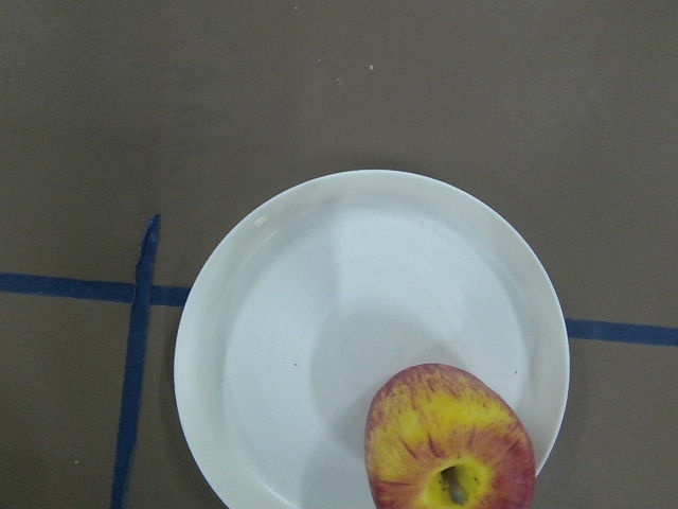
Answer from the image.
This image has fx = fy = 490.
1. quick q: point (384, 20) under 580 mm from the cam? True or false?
true
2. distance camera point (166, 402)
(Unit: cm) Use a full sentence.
Relative to the camera, point (166, 402) sits at a depth of 24.6 cm.
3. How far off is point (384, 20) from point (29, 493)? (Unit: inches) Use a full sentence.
distance from point (29, 493) to point (384, 20) is roughly 11.7 in
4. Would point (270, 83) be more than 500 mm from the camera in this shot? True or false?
false
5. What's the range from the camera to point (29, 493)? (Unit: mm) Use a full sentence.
From the lens, point (29, 493) is about 242 mm away.
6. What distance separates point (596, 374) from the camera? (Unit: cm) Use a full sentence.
Relative to the camera, point (596, 374) sits at a depth of 25.2 cm.
